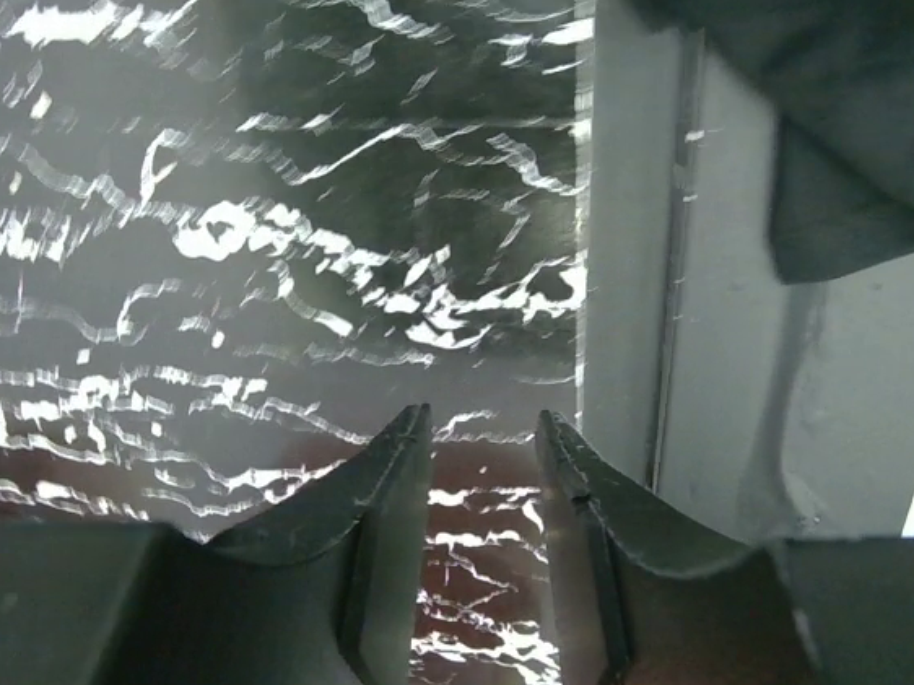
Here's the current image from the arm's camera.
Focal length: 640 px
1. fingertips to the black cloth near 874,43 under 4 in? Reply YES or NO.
NO
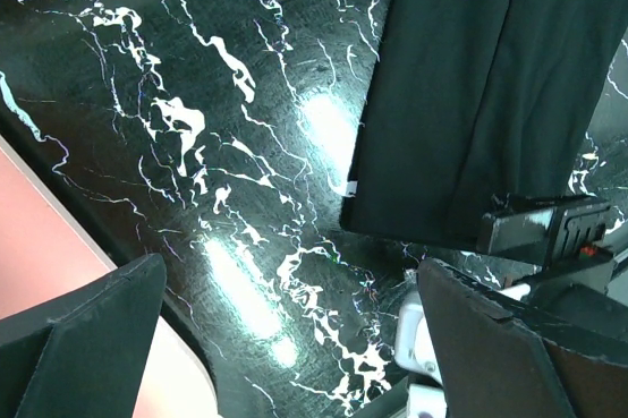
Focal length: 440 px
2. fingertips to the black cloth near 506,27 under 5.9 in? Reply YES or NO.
NO
